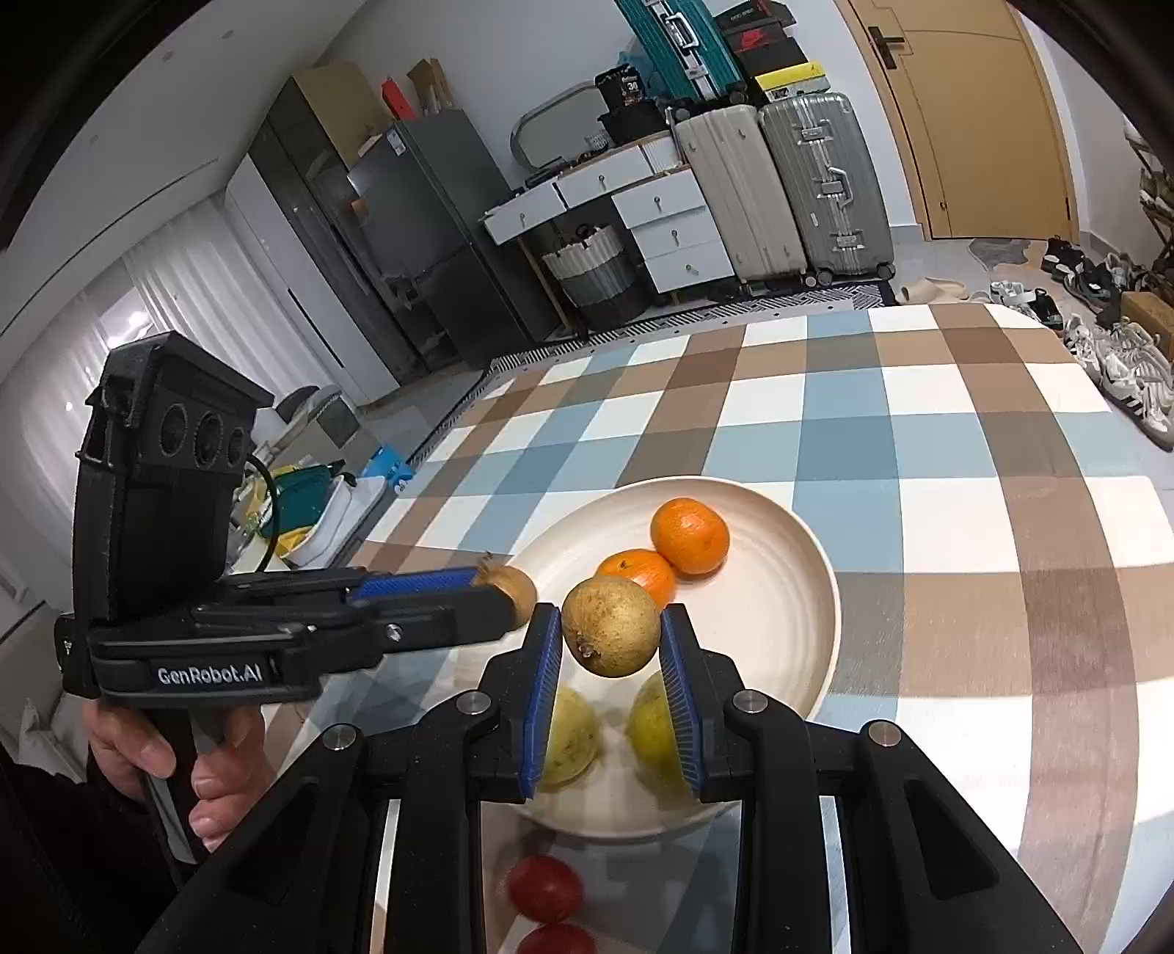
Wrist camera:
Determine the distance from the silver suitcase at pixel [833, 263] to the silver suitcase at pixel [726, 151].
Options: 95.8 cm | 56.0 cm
56.0 cm
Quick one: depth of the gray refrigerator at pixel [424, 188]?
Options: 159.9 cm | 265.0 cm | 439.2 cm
159.9 cm
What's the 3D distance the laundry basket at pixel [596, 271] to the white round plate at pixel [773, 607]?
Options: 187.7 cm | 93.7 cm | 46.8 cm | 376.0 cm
187.7 cm
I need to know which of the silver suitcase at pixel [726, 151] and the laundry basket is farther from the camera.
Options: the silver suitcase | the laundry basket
the laundry basket
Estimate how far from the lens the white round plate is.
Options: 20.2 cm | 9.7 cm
20.2 cm
